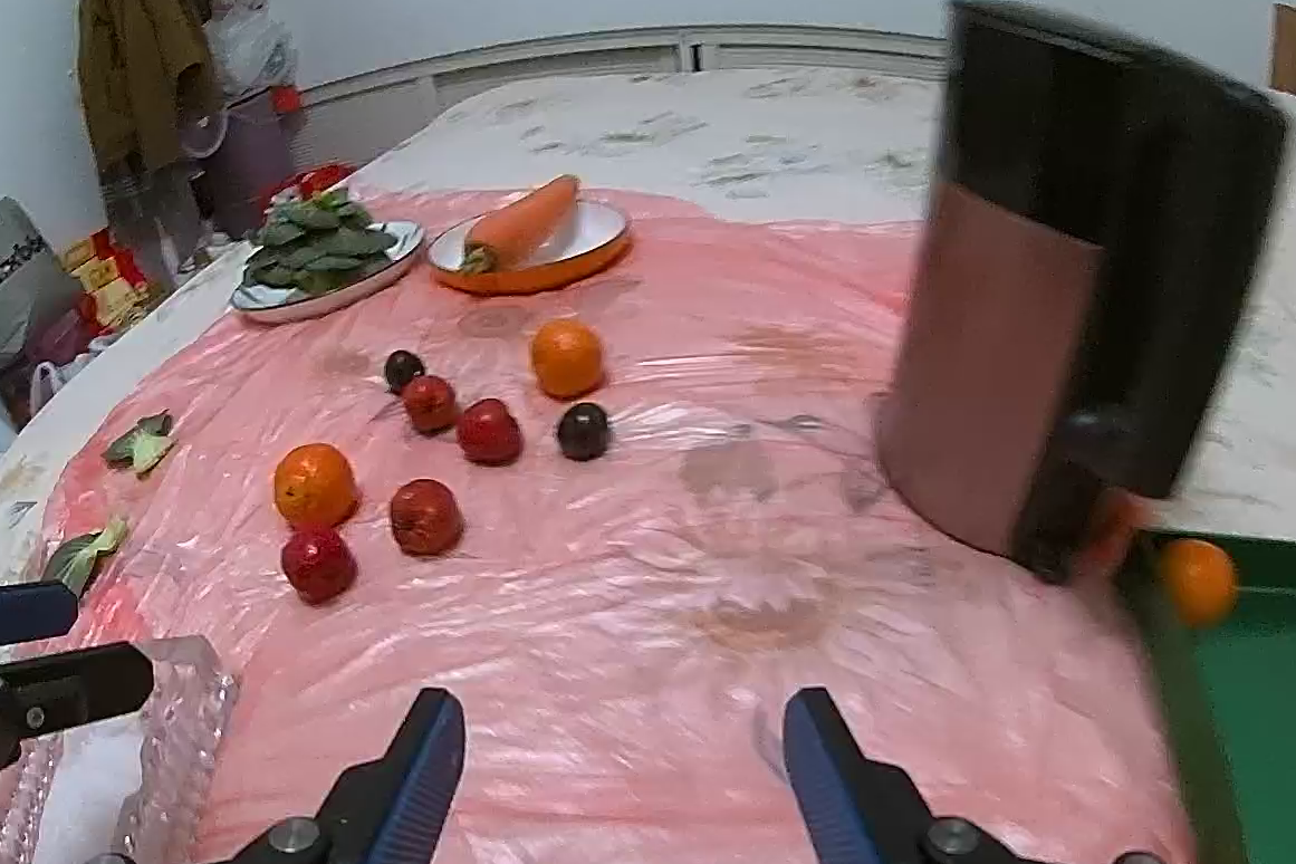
What depth does the camera see the red apple at (317, 560) at? Round it. Answer: 28cm
From where this photo was taken, how far away is the red fruit at (422, 510)? Round it. Answer: 29cm
how wide would u say the red fruit at (422, 510) is
Round it. Answer: 3cm
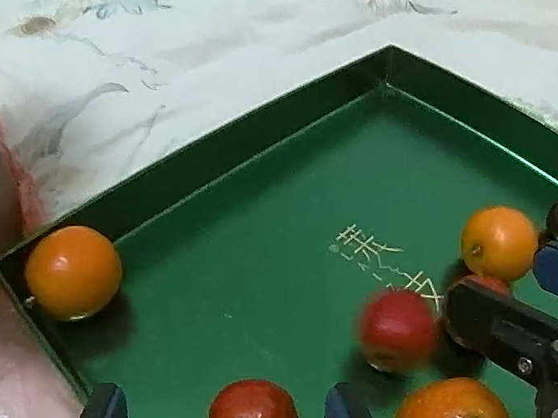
What depth does the camera see the shallow green tray at? Round it. Answer: 24cm
From where this photo was taken, how far away is the orange at (71, 270)? Round it. Answer: 19cm
how wide would u say the orange at (71, 270) is
Round it. Answer: 4cm
